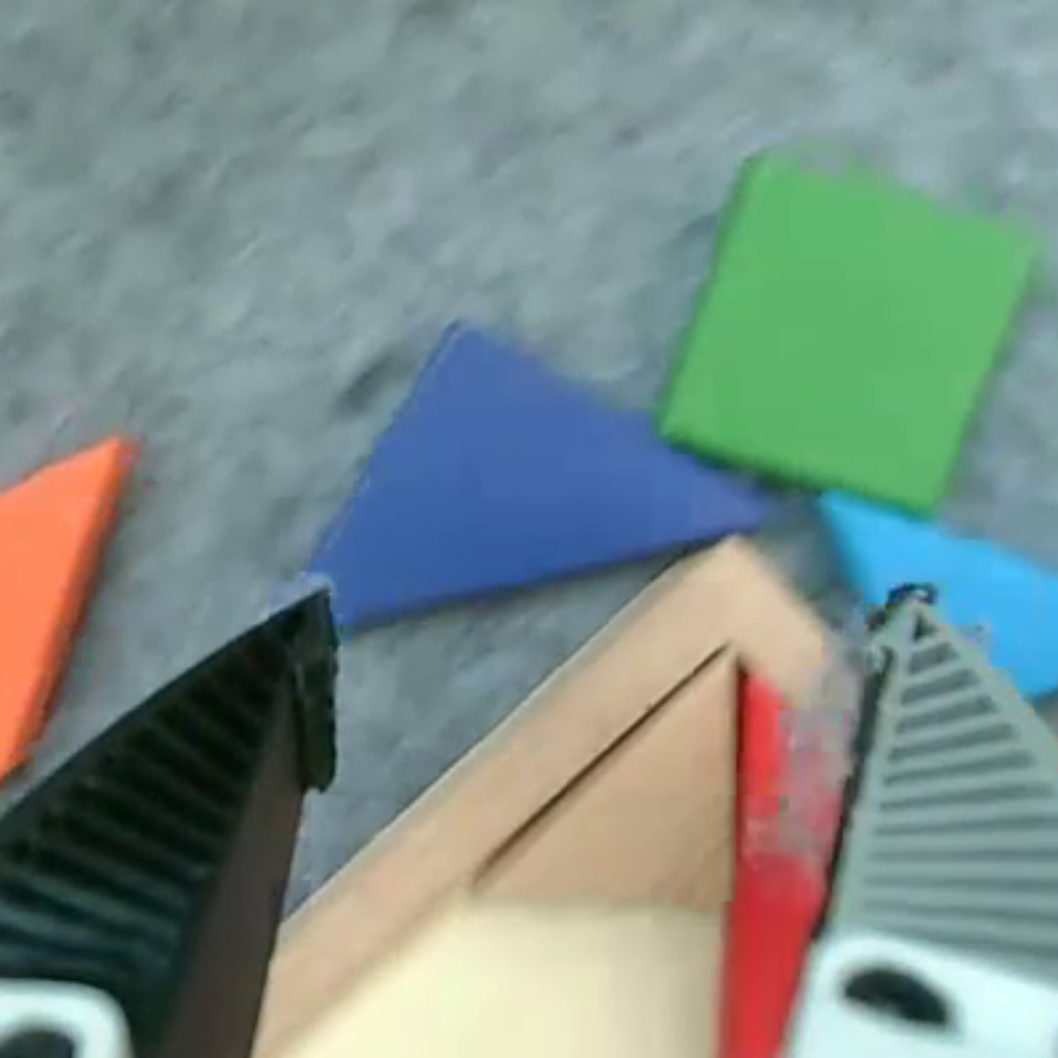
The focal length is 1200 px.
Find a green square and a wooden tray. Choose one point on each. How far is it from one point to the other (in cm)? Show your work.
Green square: at (849, 330), depth ≈ 14.1 cm
Wooden tray: at (596, 735), depth ≈ 15.5 cm
Offset across the image ≈ 5.7 cm
Depth offset = 15.5 - 14.1 = 1.4 cm
Distance = sqrt(offset across the image^2 + depth offset^2) = sqrt(5.7^2 + 1.4^2) = 5.9 cm
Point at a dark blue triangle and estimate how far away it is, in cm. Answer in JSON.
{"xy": [517, 485], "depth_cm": 14.9}
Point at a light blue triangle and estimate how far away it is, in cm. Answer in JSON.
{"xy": [995, 599], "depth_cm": 14.8}
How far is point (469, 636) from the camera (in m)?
0.163
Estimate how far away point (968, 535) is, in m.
0.154
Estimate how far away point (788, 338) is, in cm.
14.2
